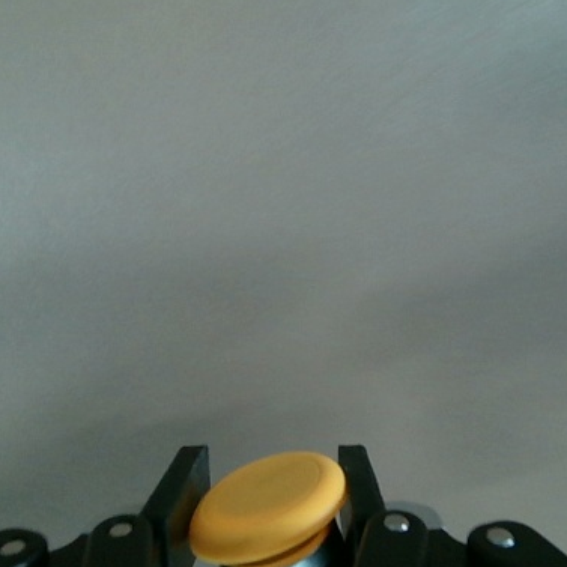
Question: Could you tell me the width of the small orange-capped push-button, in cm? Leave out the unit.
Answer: 3.8

